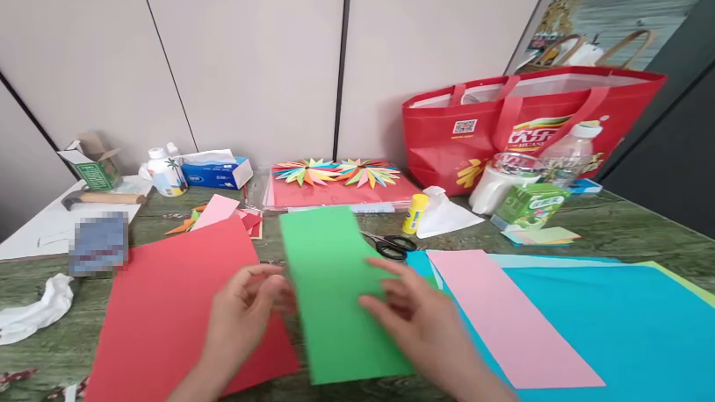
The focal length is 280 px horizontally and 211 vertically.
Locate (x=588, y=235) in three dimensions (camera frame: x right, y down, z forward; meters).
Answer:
(0.381, 0.074, 0.585)

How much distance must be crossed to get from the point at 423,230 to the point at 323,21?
0.61 meters

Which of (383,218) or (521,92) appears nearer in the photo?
(383,218)

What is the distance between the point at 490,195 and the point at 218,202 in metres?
0.49

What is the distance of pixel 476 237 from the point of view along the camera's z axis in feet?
1.79

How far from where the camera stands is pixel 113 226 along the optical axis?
1.394 feet

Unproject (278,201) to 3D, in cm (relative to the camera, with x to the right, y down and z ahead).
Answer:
(-15.9, 0.3, 54.8)

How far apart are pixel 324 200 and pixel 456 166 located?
27.6cm

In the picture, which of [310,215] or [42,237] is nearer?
[310,215]

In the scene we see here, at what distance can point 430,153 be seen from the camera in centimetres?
59.6

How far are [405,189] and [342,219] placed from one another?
32.5 cm

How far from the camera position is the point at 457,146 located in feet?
1.94

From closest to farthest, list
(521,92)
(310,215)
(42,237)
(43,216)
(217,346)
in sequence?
(217,346), (310,215), (42,237), (43,216), (521,92)

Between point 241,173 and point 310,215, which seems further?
point 241,173

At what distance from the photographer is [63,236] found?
40.0cm

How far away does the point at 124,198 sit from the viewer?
49.1cm

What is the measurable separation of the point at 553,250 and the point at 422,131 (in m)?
0.33

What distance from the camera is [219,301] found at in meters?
0.24

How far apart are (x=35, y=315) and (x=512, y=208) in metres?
0.72

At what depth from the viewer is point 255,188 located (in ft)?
1.97

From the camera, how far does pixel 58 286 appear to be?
0.996ft

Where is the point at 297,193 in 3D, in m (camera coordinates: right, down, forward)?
(-0.126, -0.019, 0.575)

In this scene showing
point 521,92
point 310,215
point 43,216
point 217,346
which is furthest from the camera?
point 521,92
